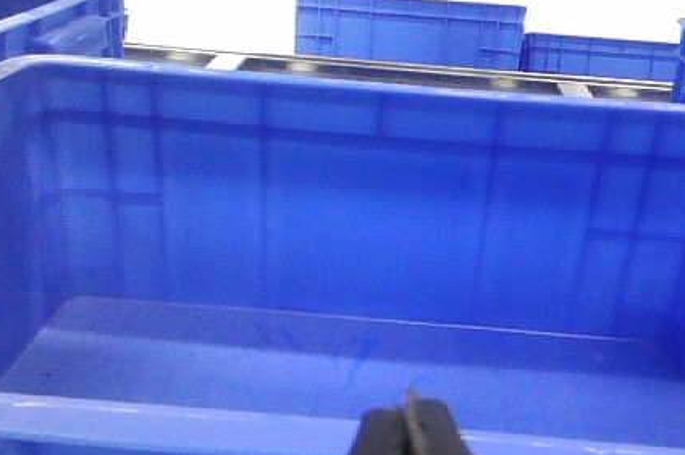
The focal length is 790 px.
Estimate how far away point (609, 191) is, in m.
0.472
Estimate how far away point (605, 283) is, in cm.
49.8
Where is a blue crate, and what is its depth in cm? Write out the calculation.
Location: (348, 25)
Opposite edges: (295, 21), (521, 39)
Span in pixels = sqrt((521 - 295)**2 + (39 - 21)**2) = 227 px
True span ~ 39.5 cm
Distance = focal length * true span / span in pixels = 790 * 39.5 / 227 = 137.5 cm
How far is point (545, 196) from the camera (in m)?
0.475
